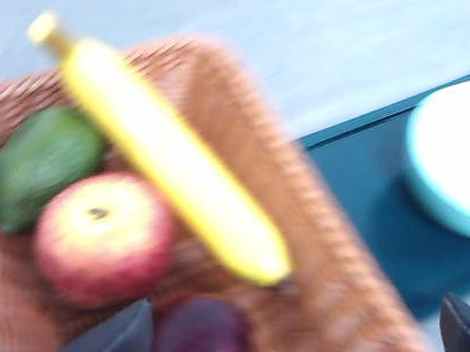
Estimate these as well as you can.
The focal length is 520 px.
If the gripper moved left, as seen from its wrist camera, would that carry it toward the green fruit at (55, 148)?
Yes
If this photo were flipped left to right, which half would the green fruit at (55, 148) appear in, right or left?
Right
